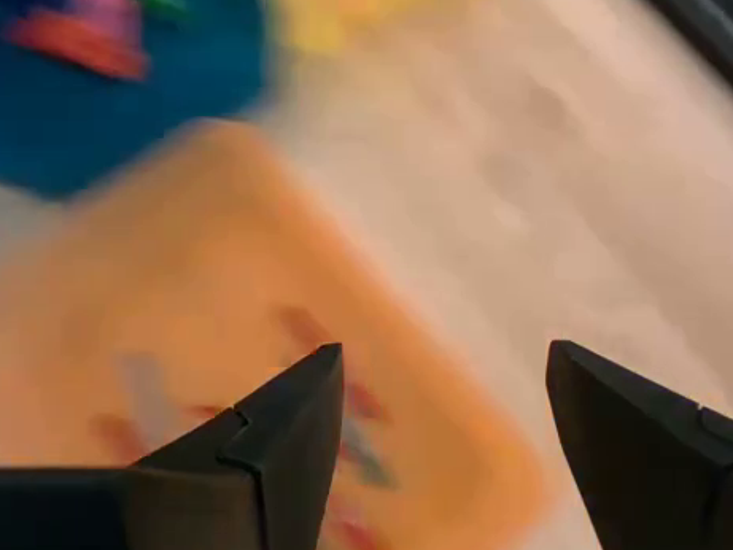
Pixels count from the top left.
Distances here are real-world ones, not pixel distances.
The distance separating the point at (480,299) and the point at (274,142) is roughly 169 millimeters.
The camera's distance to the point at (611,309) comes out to 320 millimeters.
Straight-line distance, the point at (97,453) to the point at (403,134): 266 millimeters.
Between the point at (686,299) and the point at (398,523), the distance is 229 millimeters.
